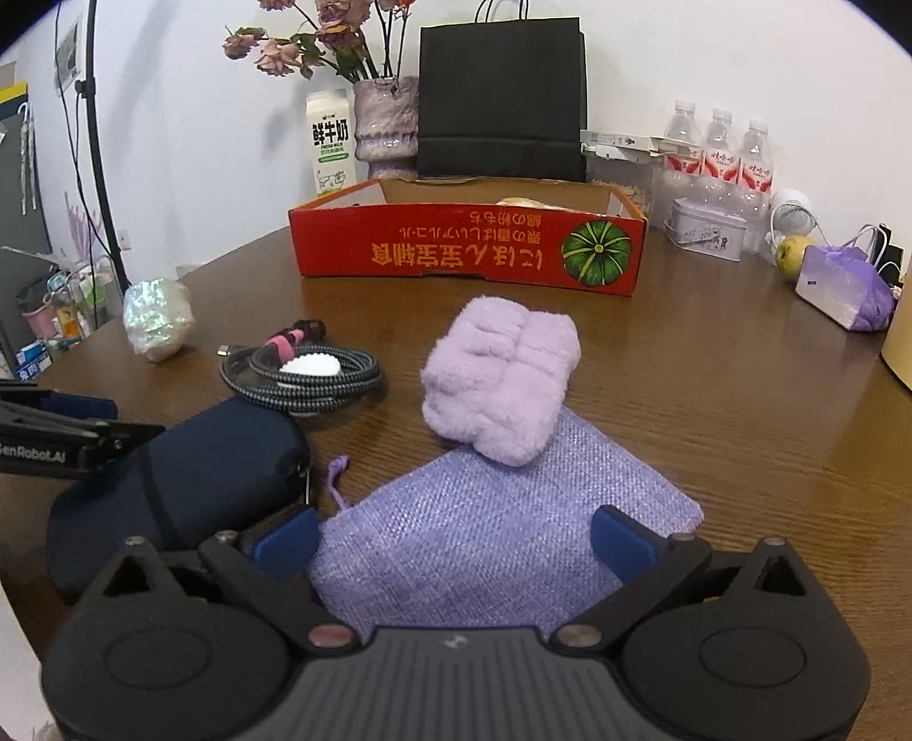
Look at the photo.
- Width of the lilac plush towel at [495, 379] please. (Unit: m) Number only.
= 0.058
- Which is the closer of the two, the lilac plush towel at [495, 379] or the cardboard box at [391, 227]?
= lilac plush towel
